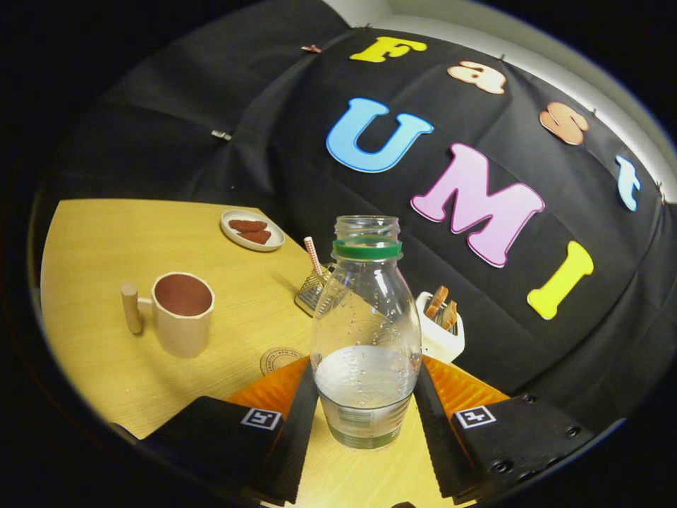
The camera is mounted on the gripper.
[request] At what distance from the camera does the coaster at (x=278, y=360) appear?
A) 31 cm B) 64 cm
[reply] A)
[request] Does the bottle at (x=367, y=331) fall at a range of less than 20 cm from the camera?
A) Yes B) No
[reply] A)
[request] Is the spot at (x=283, y=210) or is the spot at (x=453, y=279) the farther one from the camera?
A) the spot at (x=283, y=210) B) the spot at (x=453, y=279)
[reply] A)
[request] What's the camera's distance to the small plate at (x=252, y=231)?
A) 66 cm B) 103 cm
[reply] A)
